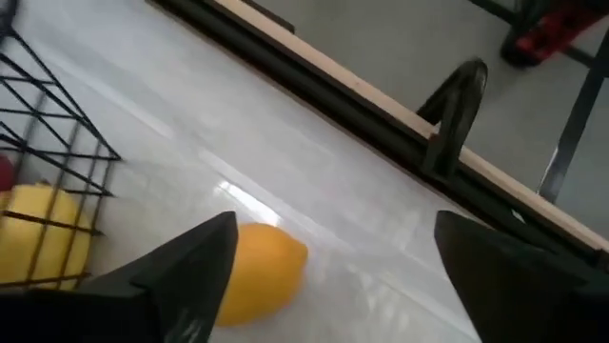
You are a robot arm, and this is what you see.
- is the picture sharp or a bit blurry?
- it's a bit blurry and soft overall.
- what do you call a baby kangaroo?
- a joey
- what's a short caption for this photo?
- gripper reaching for a fruit
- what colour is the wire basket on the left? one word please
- black
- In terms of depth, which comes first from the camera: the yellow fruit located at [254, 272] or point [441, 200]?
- the yellow fruit located at [254, 272]
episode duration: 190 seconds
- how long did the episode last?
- the episode lasted 190 seconds.
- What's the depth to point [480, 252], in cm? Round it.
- 8cm
